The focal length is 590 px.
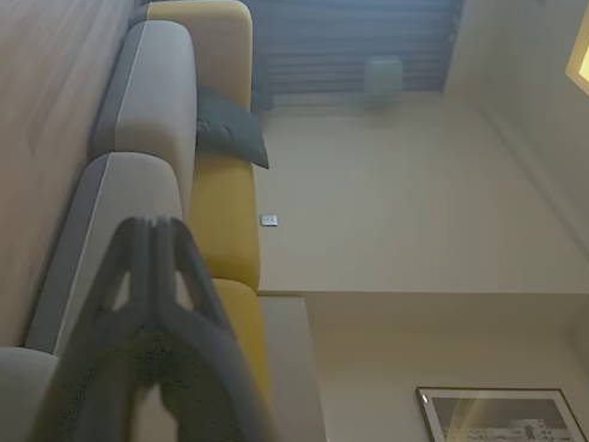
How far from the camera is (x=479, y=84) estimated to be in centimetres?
444.4

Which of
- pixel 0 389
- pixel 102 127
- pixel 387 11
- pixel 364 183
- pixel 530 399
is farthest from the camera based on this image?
pixel 387 11

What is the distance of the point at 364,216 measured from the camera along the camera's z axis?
129.87 inches

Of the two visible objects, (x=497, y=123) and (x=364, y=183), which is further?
(x=497, y=123)

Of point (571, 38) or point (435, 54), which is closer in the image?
point (571, 38)

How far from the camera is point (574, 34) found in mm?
3692

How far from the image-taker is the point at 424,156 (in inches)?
151.08

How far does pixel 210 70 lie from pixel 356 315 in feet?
4.79

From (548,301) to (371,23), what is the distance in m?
2.03

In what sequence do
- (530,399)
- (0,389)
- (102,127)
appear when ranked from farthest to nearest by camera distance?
(530,399) → (102,127) → (0,389)

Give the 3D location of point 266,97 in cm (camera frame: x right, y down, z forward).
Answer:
(-19.3, -83.2, 396.5)

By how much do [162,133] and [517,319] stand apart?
2013 millimetres

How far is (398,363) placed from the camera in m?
2.97

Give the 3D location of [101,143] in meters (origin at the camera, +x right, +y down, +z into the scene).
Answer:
(-0.688, -0.274, 2.004)

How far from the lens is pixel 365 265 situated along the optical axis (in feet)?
9.84

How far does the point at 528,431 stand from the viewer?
111.20 inches

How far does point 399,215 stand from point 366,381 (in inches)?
36.41

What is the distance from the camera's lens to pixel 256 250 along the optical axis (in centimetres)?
252.4

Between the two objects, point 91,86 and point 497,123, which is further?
point 497,123

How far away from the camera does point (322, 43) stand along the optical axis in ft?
13.25

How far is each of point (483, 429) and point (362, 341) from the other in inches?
23.90

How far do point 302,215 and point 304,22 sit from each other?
1471 millimetres

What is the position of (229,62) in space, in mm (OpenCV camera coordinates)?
(-347, -846, 3093)
